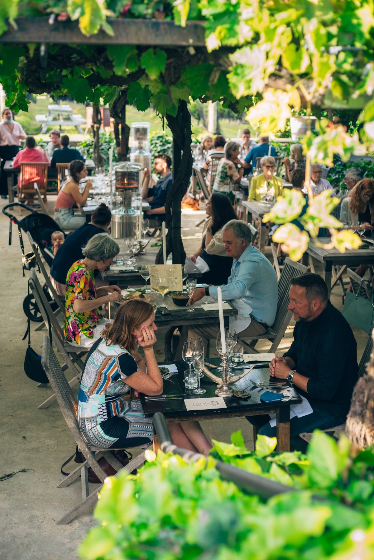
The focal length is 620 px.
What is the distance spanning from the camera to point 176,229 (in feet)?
16.4

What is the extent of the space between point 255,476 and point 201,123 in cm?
2863

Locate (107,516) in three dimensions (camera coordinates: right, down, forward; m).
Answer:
(-0.17, 0.50, 1.31)

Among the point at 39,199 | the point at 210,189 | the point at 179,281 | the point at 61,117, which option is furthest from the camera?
the point at 61,117

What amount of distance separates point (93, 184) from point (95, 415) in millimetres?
6757

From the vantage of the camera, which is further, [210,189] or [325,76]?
[210,189]

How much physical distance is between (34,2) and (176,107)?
5.84 feet

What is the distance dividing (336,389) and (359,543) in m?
2.27

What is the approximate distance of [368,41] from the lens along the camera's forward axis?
1.77m

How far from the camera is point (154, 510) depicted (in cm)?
134

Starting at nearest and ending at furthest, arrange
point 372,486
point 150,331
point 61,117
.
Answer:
point 372,486 < point 150,331 < point 61,117

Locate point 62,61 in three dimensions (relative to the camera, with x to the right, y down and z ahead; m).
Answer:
(-0.49, -0.86, 2.44)

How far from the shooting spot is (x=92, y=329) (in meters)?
4.64

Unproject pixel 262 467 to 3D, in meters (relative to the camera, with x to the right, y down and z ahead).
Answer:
(0.23, 0.56, 1.86)

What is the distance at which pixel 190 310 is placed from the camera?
4.55 m

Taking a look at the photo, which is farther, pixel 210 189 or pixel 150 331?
pixel 210 189

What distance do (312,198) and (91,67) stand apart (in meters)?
1.25

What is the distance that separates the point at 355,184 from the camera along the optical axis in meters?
7.64

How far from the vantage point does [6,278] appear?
7.91 metres

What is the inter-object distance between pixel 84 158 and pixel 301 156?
4824 millimetres

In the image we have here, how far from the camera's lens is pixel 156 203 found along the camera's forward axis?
8.71 m

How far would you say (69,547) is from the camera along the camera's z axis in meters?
3.14

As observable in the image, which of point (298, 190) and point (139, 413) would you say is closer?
point (139, 413)
